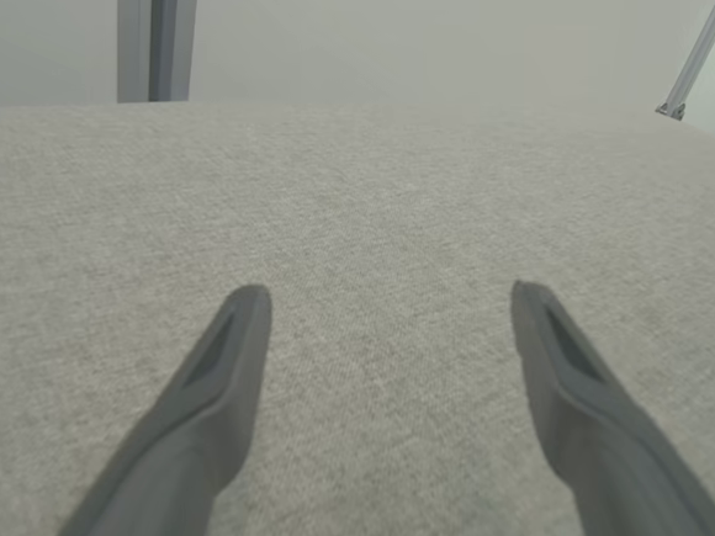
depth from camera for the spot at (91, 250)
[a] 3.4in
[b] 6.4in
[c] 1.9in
b

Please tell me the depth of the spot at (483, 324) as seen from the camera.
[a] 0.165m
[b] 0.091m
a

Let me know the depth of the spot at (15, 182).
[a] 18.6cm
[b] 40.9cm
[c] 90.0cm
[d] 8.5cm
a

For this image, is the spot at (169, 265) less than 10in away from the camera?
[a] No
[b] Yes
b

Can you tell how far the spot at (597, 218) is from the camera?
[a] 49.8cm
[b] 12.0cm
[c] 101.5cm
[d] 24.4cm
d

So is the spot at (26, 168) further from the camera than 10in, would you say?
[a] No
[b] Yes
a

